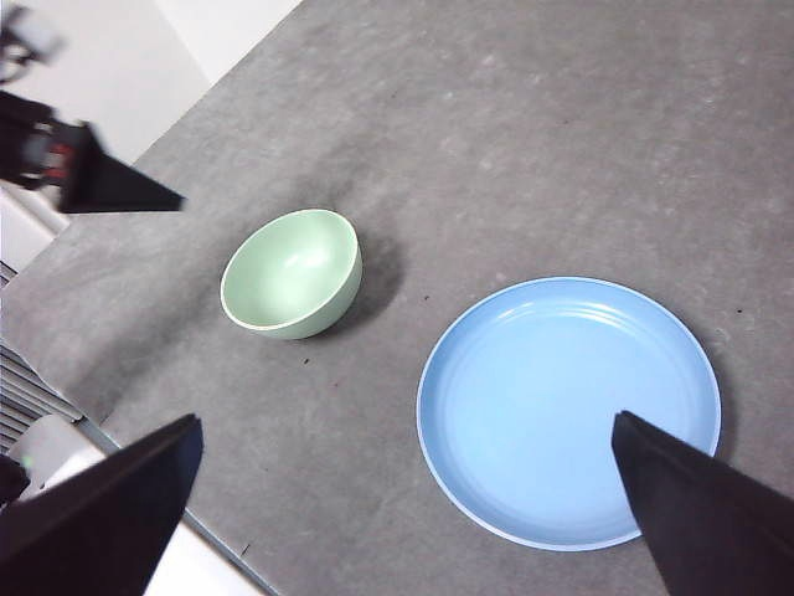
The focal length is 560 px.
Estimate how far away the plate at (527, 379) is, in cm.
39.0
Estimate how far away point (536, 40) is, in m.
0.664
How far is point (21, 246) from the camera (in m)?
1.332
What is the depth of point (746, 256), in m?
0.425
